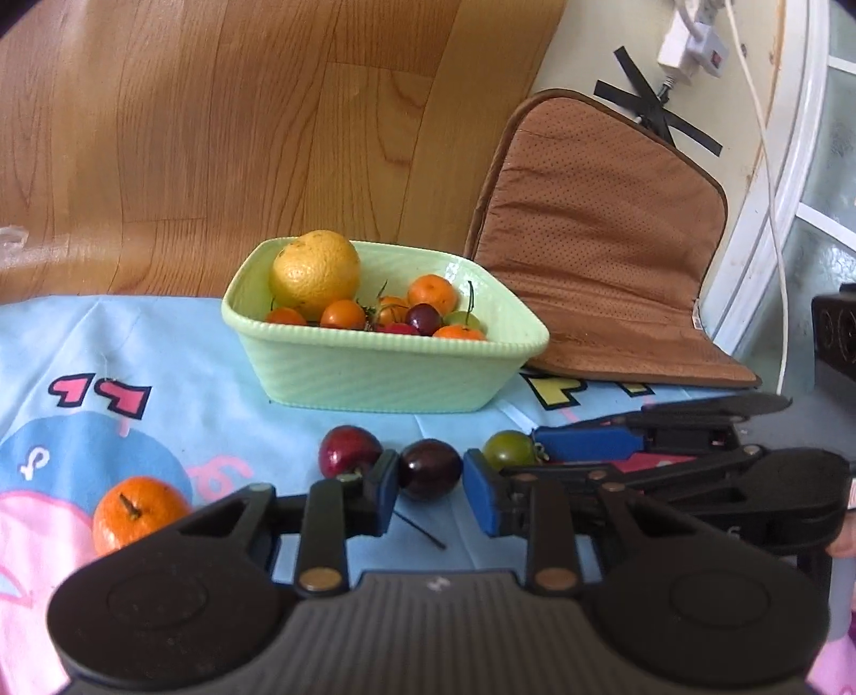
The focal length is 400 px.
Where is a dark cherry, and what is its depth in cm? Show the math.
Location: (430, 468)
Endpoints: (430, 439), (430, 500)
Span in the image = 500 - 439 = 61 px
Actual span ~ 2.4 cm
Depth = focal length * actual span / span in the image = 400 * 2.4 / 61 = 15.7 cm
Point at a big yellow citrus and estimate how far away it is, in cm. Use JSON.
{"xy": [316, 272], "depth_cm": 24.1}
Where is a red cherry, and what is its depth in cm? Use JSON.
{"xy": [348, 449], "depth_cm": 15.6}
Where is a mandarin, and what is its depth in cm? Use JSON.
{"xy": [136, 513], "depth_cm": 9.2}
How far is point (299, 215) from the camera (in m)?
0.319
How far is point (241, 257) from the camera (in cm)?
31.0
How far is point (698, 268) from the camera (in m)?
0.467
